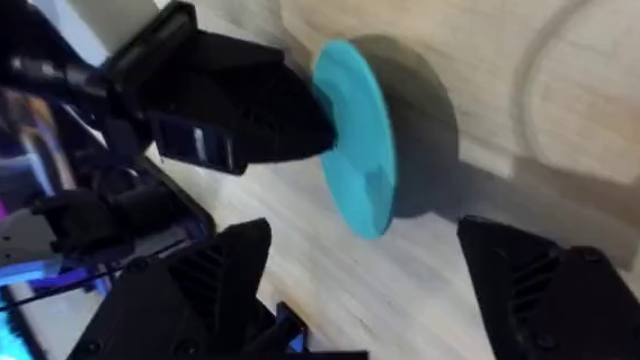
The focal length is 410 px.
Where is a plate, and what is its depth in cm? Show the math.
Location: (361, 151)
Edges: (346, 40), (367, 237)
Apparent size = sqrt((367 - 346)^2 + (237 - 40)^2) = 198 px
Actual size: about 11.1 cm
Depth = focal length * actual size / apparent size = 410 * 11.1 / 198 = 23.0 cm
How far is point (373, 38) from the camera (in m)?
0.234
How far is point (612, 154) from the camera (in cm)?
17.2
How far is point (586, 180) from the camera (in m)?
0.183
